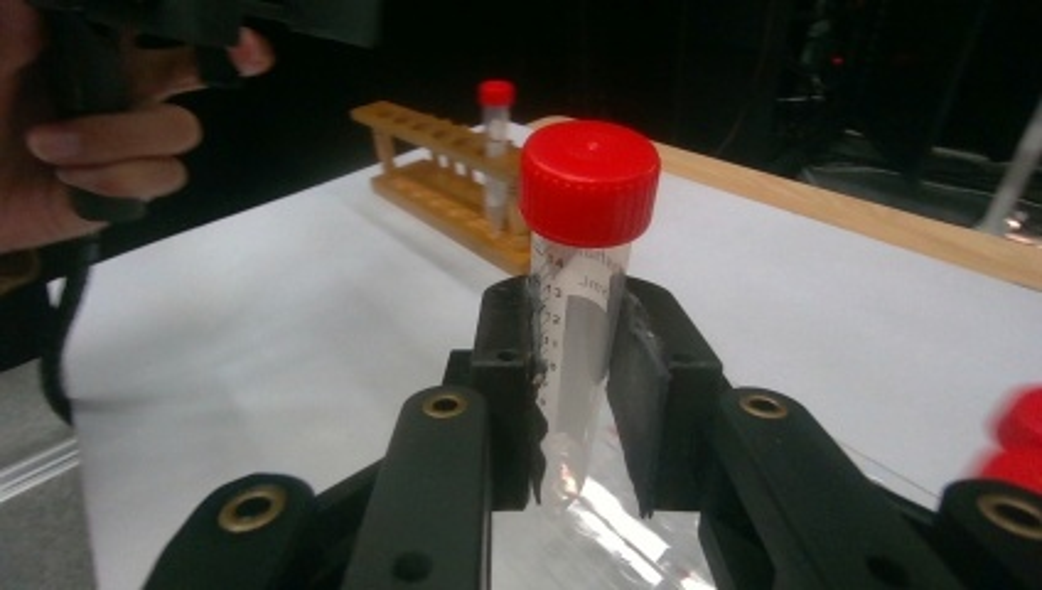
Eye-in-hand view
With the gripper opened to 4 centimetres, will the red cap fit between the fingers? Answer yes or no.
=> Yes.
